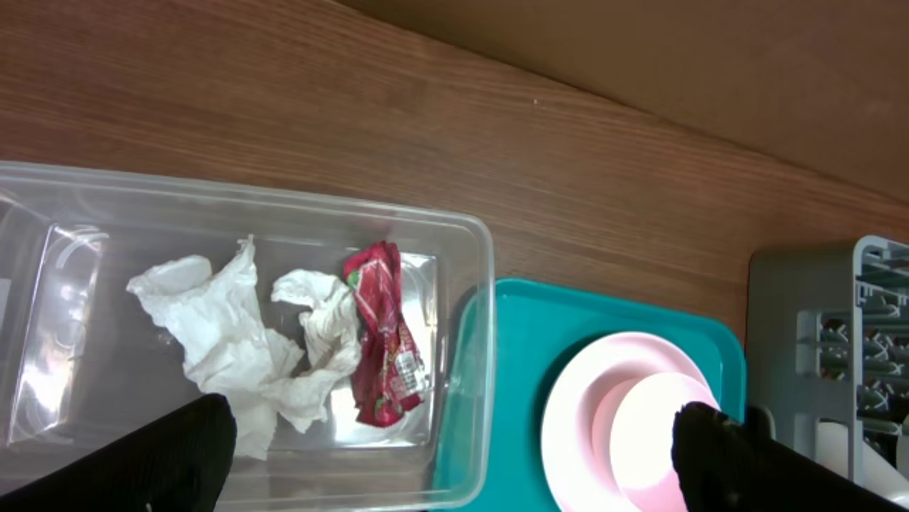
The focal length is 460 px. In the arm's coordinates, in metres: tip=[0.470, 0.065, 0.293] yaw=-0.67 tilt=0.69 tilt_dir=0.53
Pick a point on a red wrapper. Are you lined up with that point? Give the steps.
Red wrapper: at (381, 334)
Spot straight below the gripper: (356, 361)
Error right in the picture ≈ 0.018 m
Error up in the picture ≈ 0.019 m
Picture right, in the arm's axes = (cos(yaw), sin(yaw)) = (cos(-0.67), sin(-0.67)) = (0.784, -0.621)
Picture up, in the arm's axes = (-sin(yaw), cos(yaw)) = (0.621, 0.784)
Move = error right × picture right + error up × picture up = 0.018 × (0.784, -0.621) + 0.019 × (0.621, 0.784) = (0.026, 0.004) m
Target = tip + move = (0.470, 0.065) + (0.026, 0.004) = (0.496, 0.069) m
Length of the move = √(0.026² + 0.004²) = 0.026 m
Lined up (within 0.02 m)? 0.026 ≥ 0.02, so no
